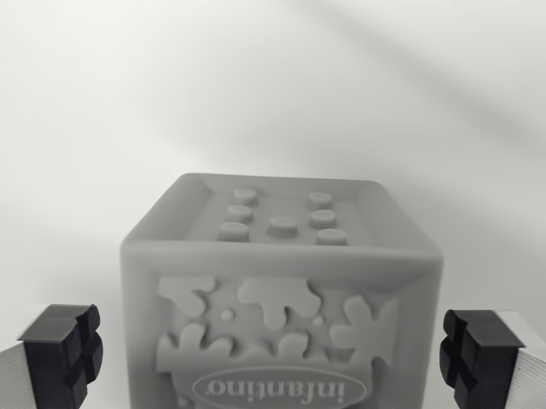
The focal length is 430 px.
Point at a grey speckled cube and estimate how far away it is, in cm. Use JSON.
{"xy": [277, 291], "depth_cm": 7.4}
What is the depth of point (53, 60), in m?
0.109
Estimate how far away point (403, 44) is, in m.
0.108
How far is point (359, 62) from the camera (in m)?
0.109
